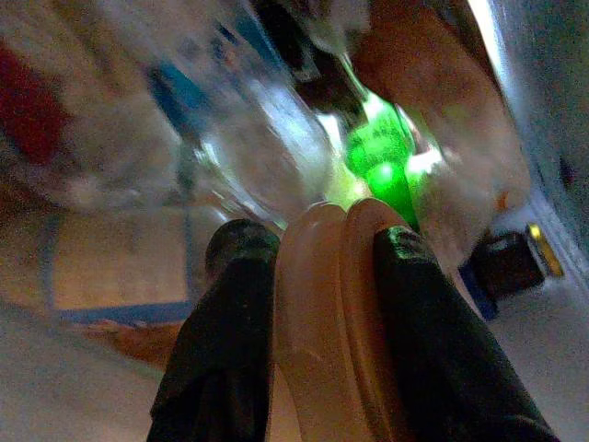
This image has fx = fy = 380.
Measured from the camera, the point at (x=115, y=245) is 22.2 centimeters away.
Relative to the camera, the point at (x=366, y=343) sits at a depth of 6.6 centimeters.
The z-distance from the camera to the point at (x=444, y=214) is 32.5 centimeters.
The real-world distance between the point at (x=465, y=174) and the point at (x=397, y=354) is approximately 30.9 centimeters.
